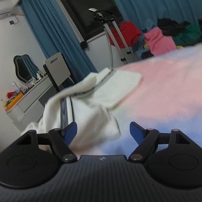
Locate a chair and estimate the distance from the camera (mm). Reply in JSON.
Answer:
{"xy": [57, 68], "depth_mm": 1410}

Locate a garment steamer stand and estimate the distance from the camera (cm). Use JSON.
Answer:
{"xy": [116, 34], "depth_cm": 115.3}

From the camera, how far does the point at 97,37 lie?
1590 millimetres

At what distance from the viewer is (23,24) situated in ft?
5.082

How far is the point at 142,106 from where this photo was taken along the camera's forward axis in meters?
0.308

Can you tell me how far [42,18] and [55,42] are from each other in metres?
0.608

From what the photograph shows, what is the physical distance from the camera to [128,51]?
1.234m

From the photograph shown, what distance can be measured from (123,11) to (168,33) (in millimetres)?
648

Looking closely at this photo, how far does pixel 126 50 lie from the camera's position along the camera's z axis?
123.8 centimetres

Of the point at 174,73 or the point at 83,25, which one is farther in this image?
the point at 83,25

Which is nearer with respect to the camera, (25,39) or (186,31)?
(186,31)

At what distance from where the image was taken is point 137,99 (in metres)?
0.342

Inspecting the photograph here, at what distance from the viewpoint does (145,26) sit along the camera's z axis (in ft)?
3.763

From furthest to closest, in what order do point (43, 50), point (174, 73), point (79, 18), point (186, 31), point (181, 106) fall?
1. point (43, 50)
2. point (79, 18)
3. point (186, 31)
4. point (174, 73)
5. point (181, 106)

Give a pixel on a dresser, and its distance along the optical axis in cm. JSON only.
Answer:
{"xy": [28, 99], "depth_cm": 122.5}

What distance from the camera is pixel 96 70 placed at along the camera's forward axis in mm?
1988

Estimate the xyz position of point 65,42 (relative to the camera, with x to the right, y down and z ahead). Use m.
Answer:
(-0.600, -0.979, 1.714)

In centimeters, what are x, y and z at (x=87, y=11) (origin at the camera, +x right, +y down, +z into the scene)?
(-23.0, -143.5, 143.0)

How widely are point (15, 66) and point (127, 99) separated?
190.6 cm

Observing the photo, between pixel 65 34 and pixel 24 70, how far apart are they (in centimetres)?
95.4
